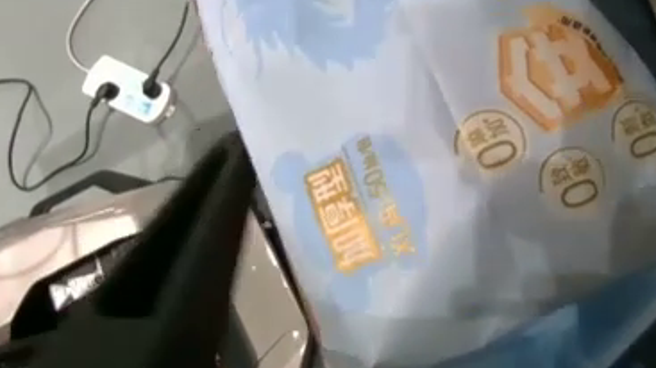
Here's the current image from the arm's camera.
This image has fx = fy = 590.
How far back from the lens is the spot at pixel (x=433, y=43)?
~0.094 meters
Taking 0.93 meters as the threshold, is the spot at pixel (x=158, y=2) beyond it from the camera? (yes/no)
Yes
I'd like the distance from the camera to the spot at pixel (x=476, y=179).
~0.085 meters
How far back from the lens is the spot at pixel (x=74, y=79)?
~1.264 meters
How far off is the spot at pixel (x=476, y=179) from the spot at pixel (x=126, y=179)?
~0.986 meters
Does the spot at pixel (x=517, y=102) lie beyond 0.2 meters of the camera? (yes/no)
No
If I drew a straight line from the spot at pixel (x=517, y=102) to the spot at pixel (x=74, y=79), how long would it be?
~1.313 meters
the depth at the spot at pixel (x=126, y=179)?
~1.006 meters
